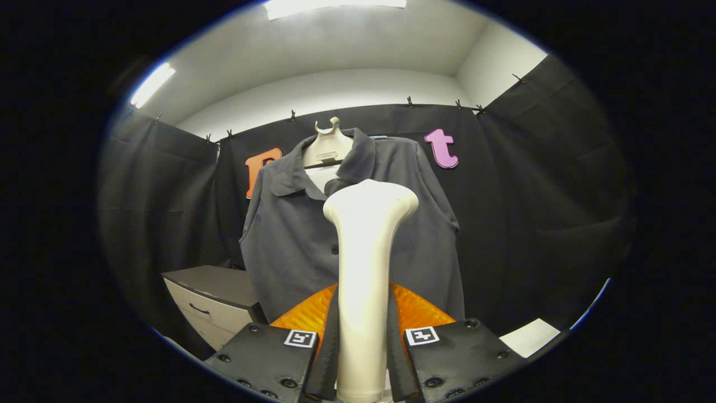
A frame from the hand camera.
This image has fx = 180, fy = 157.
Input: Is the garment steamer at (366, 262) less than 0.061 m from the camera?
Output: No.
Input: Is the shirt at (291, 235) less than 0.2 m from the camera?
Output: No.
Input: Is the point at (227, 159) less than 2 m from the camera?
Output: Yes.
